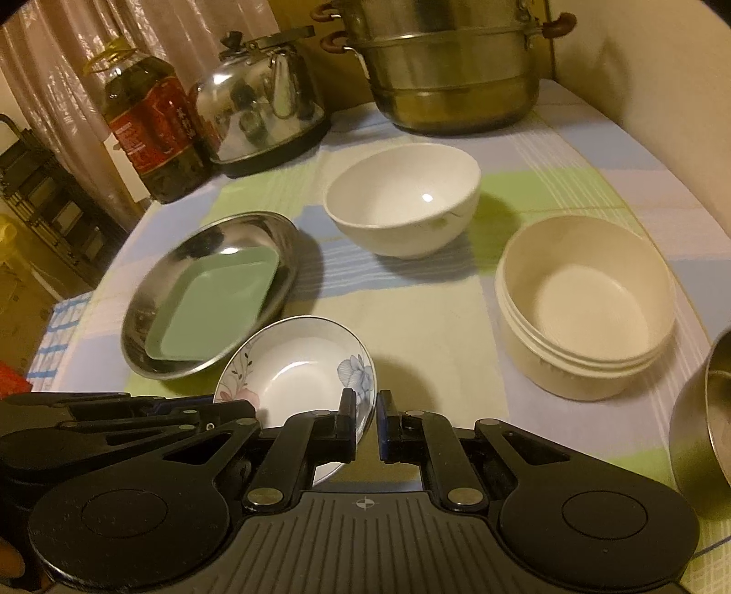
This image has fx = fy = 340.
Prompt: What's the depth to the kettle at pixel 261,101? Answer in m.
Response: 0.423 m

Prompt: I wonder if the oil bottle at pixel 146,124 is further away from the camera than the steel pot at pixel 448,82.
Response: yes

Prompt: Next: the round steel plate at pixel 151,297 or the checked cloth at pixel 434,329, which is closer to the camera?
Response: the checked cloth

